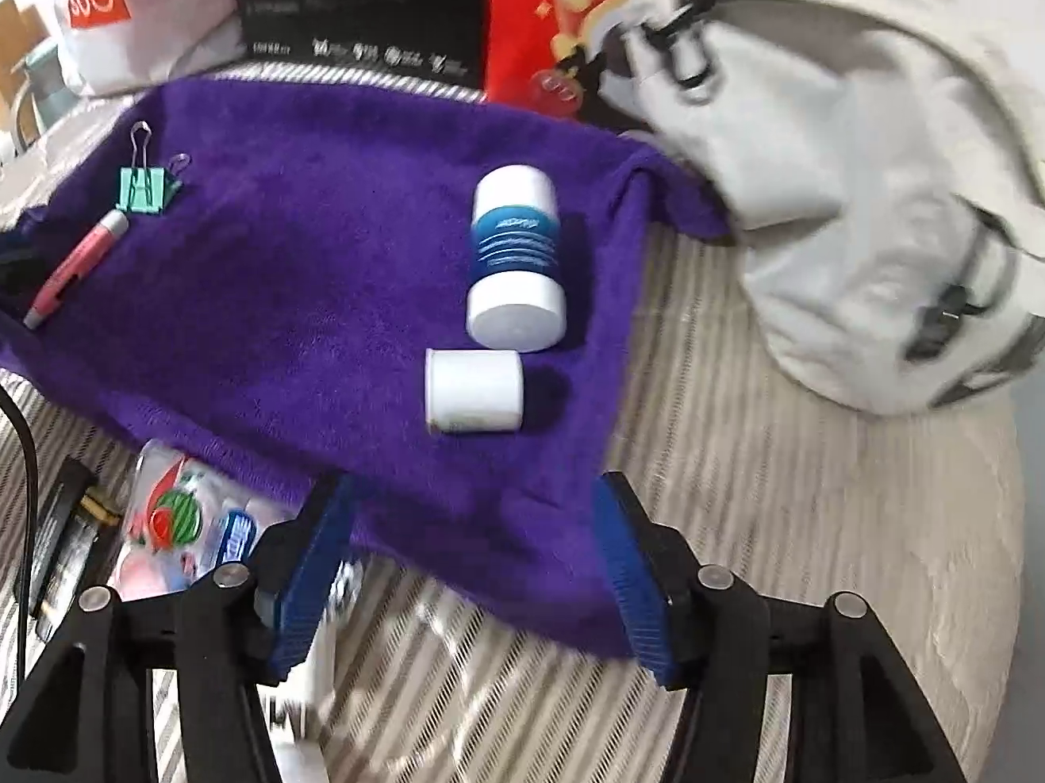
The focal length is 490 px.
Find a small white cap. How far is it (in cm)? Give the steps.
Location: (474, 391)
Endpoints: (424, 391), (524, 391)
Size in pixels = 524 - 424 = 100 px
Physical size ~ 3.3 cm
Depth = focal length * physical size / size in pixels = 490 * 3.3 / 100 = 16.2 cm
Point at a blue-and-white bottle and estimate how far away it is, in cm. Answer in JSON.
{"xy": [515, 256], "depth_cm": 17.9}
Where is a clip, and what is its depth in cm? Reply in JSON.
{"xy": [146, 189], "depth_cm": 23.1}
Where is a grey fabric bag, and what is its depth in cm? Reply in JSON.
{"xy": [860, 173], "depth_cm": 12.1}
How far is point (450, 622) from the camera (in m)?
0.15
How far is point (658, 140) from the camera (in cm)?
25.7
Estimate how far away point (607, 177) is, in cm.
22.3
